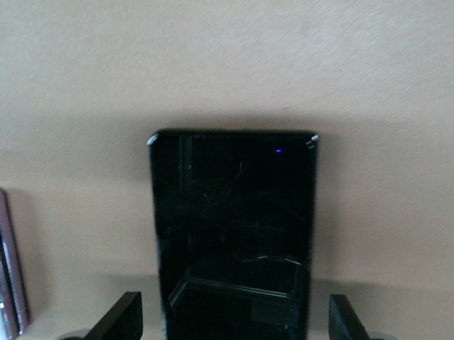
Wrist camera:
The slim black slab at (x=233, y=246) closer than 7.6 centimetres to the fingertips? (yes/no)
Yes
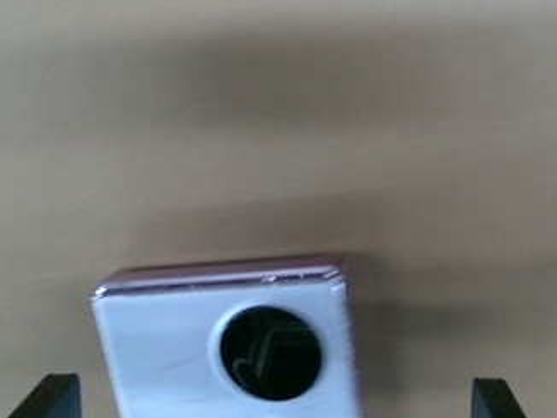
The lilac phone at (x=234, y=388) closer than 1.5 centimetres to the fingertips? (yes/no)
No
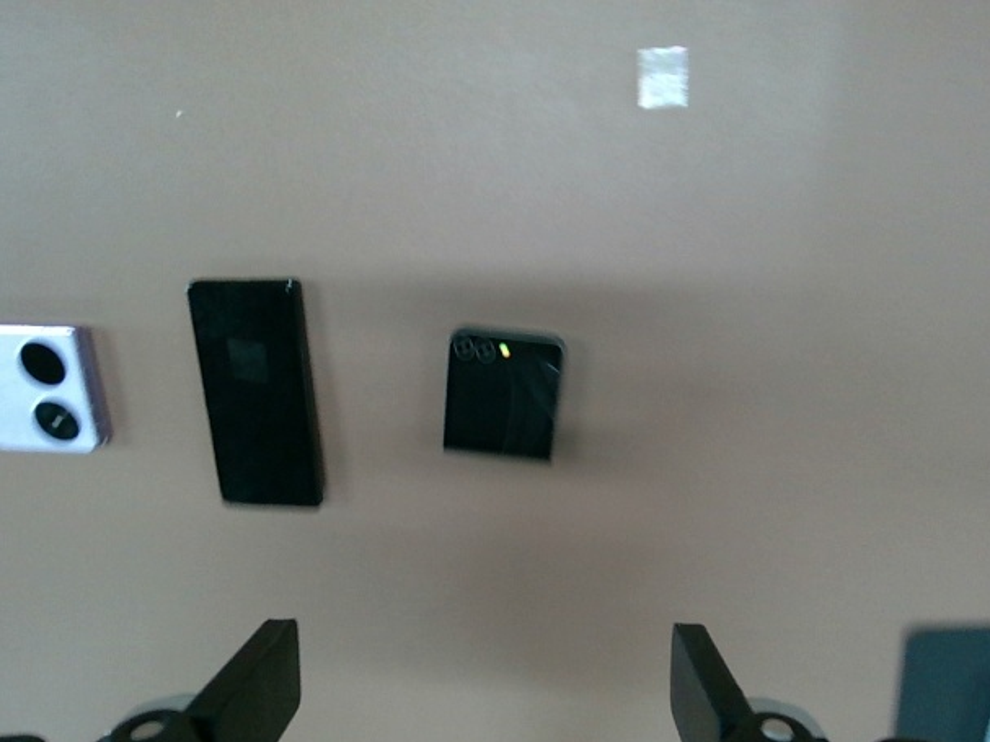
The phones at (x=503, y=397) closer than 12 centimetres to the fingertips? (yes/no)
No
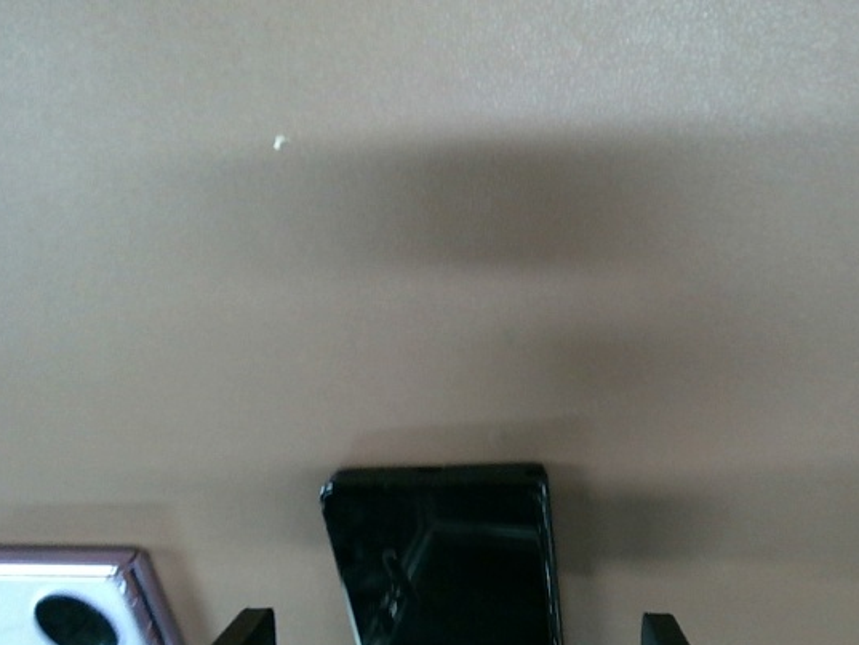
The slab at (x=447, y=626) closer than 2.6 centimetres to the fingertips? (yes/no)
No
